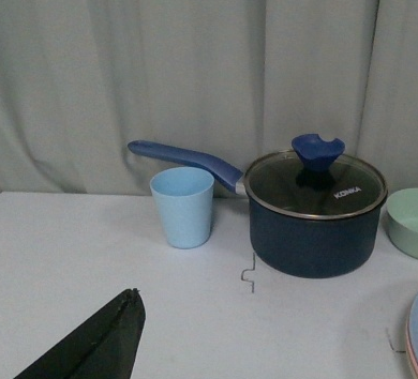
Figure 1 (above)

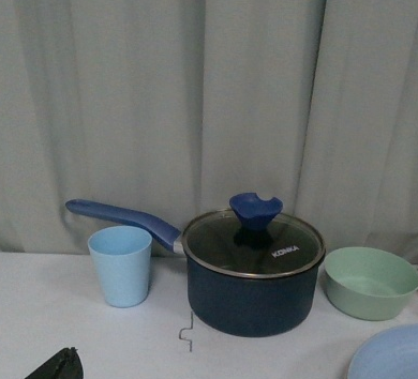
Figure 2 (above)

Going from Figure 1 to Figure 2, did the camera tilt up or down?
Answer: Up.
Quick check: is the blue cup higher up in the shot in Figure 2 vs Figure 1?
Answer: No.
